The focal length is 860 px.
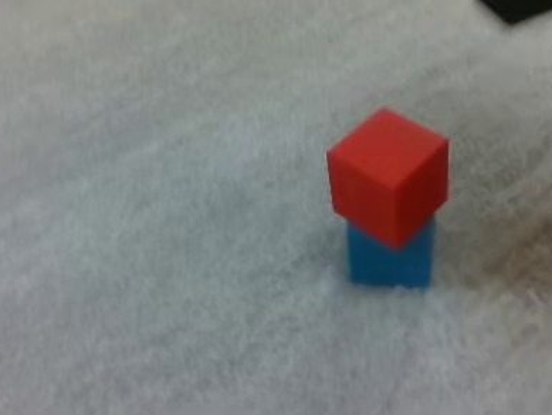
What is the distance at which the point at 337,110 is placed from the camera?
17.12 inches

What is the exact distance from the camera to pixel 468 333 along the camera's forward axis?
33.7 centimetres

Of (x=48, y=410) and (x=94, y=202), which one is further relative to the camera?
(x=94, y=202)

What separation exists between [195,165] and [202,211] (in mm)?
30

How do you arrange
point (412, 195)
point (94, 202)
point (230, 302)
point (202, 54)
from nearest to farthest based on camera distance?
1. point (412, 195)
2. point (230, 302)
3. point (94, 202)
4. point (202, 54)

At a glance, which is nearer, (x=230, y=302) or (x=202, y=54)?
(x=230, y=302)

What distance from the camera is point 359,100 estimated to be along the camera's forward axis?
437 mm

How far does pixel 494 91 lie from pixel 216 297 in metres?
0.174

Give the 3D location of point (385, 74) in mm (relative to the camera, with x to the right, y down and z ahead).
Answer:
(56, -69, 446)

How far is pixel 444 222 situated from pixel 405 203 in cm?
6.8

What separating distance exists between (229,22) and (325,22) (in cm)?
5.6

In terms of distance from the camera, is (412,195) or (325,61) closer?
(412,195)

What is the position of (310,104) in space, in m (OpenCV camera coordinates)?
(0.017, -0.052, 0.441)

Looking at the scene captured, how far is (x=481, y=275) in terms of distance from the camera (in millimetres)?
354

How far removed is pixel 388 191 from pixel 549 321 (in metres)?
0.089

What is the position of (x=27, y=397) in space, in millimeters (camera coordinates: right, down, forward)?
(-97, 75, 352)

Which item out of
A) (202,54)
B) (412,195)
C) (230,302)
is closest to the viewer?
(412,195)

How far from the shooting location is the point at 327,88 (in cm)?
44.6

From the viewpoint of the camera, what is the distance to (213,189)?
0.413 m

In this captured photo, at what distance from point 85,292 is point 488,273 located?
173 mm

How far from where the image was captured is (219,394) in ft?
1.113

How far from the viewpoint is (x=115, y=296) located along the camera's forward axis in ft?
1.245

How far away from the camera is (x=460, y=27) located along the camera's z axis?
46.1 centimetres
